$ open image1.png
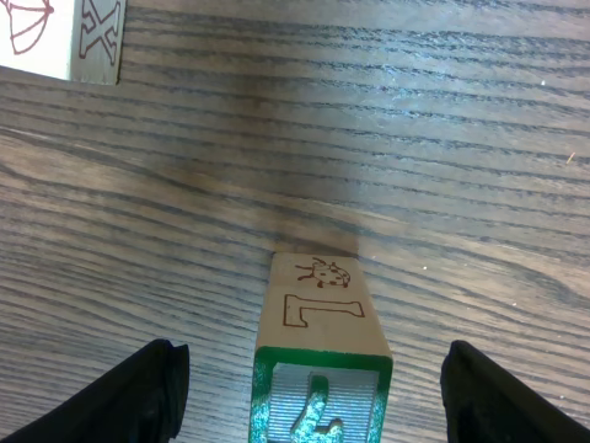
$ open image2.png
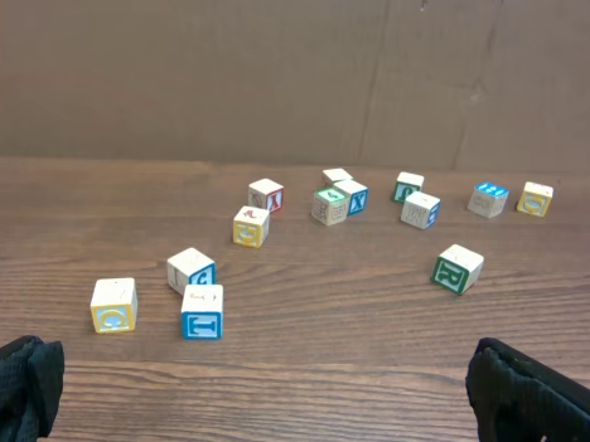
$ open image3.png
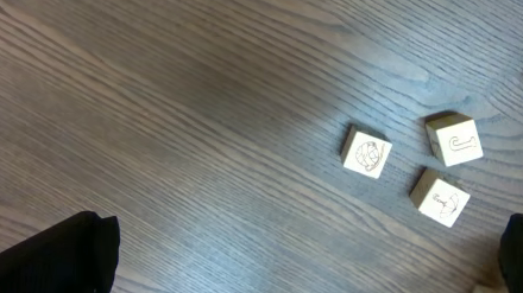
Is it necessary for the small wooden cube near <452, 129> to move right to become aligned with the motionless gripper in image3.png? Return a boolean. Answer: false
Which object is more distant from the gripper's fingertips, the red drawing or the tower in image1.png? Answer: red drawing
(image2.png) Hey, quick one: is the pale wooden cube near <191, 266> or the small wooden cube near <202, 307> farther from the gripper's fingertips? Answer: pale wooden cube
